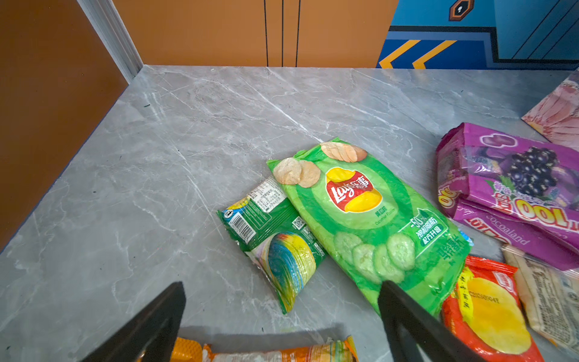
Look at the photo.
How far forward until the jaws are level with the small green crinkled foil packet near [272, 241]? (Unit: centimeters) No need to be exact. Answer in JSON.

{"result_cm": 11}

Which way, and how far, should the hand shift sideways to be centered on the small green crinkled foil packet near [272, 241]? (Unit: centimeters) No need to be exact. Answer in JSON. Count right as positive.

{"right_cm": -1}

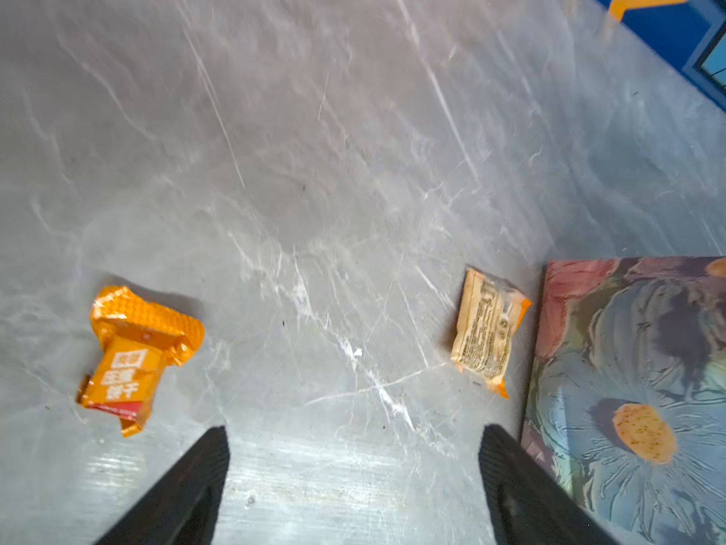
How far forward until the jaws are level with the orange packet? (Unit: centimeters) No need to be exact. Answer in JSON.

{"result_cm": 10}

Which way, and how far, should the hand shift sideways to be centered on the orange packet? (Unit: centimeters) No need to be exact. Answer in JSON. Count right as positive.

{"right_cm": -14}

